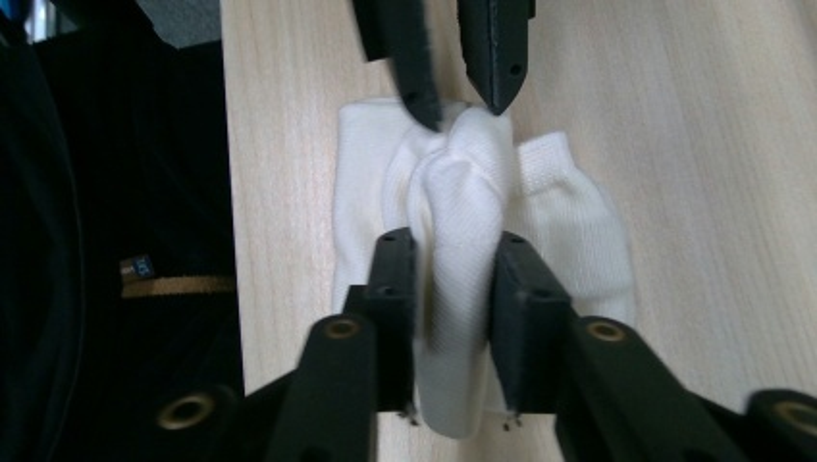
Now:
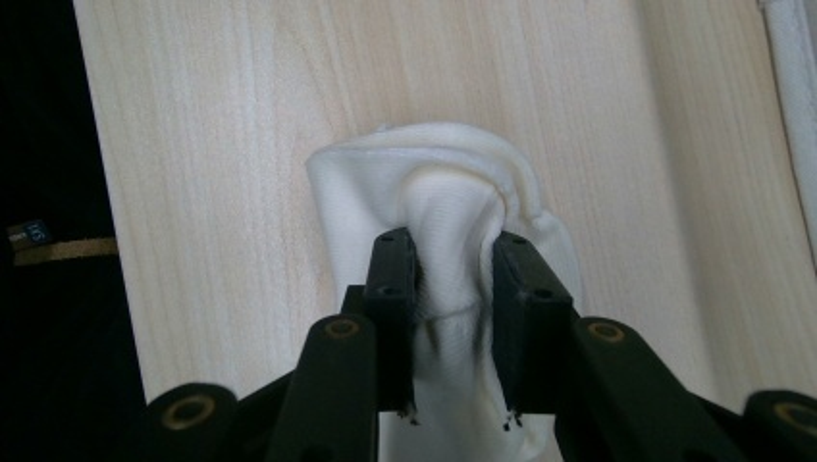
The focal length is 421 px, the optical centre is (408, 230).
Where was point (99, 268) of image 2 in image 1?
[193, 306]
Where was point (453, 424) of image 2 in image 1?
moved
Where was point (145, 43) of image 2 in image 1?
[278, 76]
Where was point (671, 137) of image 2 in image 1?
out of view
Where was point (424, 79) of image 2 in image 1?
[561, 105]
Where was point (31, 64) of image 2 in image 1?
[162, 114]
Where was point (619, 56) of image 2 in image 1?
[793, 75]
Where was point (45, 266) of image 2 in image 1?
[146, 300]
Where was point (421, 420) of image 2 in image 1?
moved
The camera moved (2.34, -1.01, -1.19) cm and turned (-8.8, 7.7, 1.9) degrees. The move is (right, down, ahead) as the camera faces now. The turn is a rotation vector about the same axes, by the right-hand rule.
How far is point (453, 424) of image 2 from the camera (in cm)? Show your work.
Same point in image 1: it moved, so can't triangulate
Depth ~ 9.2 cm
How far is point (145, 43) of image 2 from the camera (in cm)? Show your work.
Same point in image 1: (278, 76)
Lens distortion: small
Corrected for the turn = (278, 76) rotated by (8.8, -7.7, -1.9) degrees = (193, -8)
Disparity in y = -8 - 43 = -51 px
Pixels from centre = -8 - 230 = -238 px
Depth = (focal length * move down - pixels from centre * move ahead) / disparity = (421 * (-1.01) - (-238) * (-1.19)) / (-51) = (-425.21 - 283.22) / (-51) = -708.43 / (-51) = 13.9 cm
